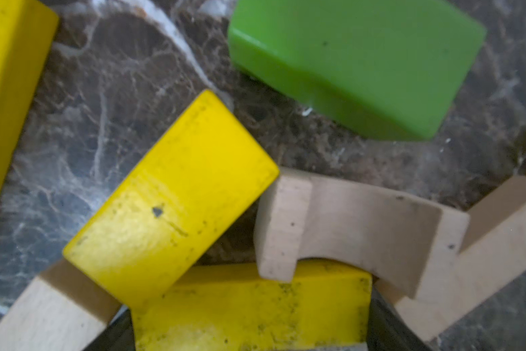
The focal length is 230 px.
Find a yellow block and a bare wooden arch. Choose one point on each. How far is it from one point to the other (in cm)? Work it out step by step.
Yellow block: at (250, 314), depth ≈ 8.2 cm
Bare wooden arch: at (352, 230), depth ≈ 8.5 cm
Gap in the image plane ≈ 4.7 cm
Depth gap = 8.5 - 8.2 = 0.3 cm
Distance = √(gap in the image plane² + depth gap²) = √(4.7² + 0.3²) = 4.7 cm
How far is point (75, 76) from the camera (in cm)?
7.9
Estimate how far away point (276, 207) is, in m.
0.062
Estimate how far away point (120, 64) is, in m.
0.080
